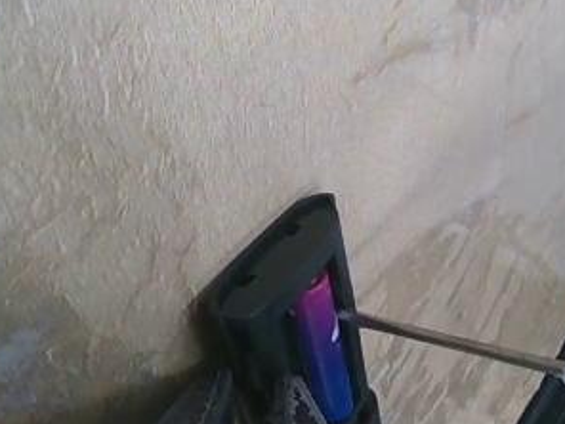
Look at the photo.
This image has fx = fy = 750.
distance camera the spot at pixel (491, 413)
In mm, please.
The spot at pixel (491, 413) sits about 316 mm away.
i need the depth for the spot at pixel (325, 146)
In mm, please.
Close to 160 mm.
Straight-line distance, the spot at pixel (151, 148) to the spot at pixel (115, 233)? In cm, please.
Just about 1.5 cm.
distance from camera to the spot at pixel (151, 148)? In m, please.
Looks like 0.121 m.
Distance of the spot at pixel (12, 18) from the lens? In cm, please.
9.6 cm from the camera.
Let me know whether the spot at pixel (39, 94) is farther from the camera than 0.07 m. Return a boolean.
True
